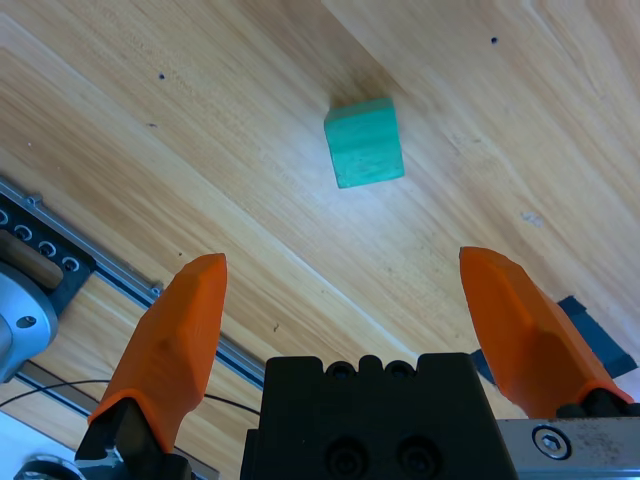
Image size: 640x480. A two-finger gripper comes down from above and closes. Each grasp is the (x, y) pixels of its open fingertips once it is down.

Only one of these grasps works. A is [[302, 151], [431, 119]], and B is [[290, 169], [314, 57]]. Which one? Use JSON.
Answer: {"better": "A", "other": "slips"}

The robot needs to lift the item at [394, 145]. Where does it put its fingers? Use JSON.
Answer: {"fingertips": [[317, 147], [415, 127]]}

